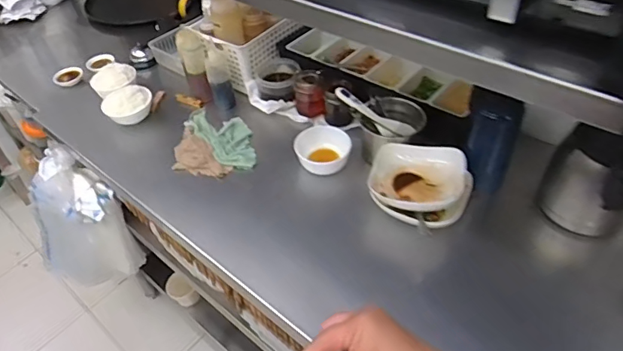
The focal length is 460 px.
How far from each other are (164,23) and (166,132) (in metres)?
0.39

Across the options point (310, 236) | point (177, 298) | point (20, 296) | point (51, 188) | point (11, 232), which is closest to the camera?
point (310, 236)

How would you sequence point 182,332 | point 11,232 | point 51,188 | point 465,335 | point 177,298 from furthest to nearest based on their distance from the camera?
point 11,232, point 182,332, point 177,298, point 51,188, point 465,335

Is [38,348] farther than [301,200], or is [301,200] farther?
[38,348]

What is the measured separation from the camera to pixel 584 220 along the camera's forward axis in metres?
0.73

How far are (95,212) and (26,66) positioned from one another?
2.629 feet

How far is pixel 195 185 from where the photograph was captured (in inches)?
35.55

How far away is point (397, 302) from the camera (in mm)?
783

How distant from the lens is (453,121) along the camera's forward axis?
0.86 m

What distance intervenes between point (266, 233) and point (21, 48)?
134.1 centimetres

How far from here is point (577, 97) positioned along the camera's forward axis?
430 mm

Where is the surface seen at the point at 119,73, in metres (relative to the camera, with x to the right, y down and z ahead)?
(-0.465, -0.247, 1.085)

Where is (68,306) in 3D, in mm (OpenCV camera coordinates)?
(-906, 483, 1713)

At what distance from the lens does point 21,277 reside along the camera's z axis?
6.066ft

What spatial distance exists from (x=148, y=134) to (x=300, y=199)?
40.5 cm

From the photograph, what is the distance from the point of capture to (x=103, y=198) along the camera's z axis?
1.20 m

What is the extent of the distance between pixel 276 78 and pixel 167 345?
102.9 cm

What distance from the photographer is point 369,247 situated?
2.780 feet

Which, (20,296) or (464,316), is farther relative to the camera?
(20,296)

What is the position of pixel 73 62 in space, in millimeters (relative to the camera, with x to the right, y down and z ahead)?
(-918, -435, 1717)

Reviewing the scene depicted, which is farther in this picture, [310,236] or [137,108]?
[137,108]

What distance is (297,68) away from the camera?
1.08 meters

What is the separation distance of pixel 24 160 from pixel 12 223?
1.581 ft
